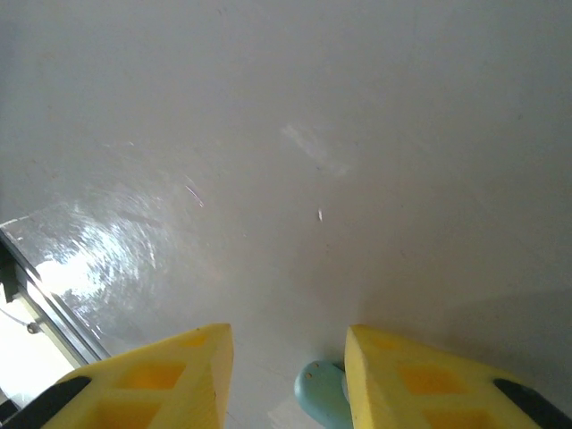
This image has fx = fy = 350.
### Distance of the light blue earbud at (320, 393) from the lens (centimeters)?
9.5cm

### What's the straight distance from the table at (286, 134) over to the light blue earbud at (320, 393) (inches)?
2.7in

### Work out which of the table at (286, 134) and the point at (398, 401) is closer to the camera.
the point at (398, 401)

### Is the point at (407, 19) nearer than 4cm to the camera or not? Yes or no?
no

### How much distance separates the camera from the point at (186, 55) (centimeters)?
9.2cm

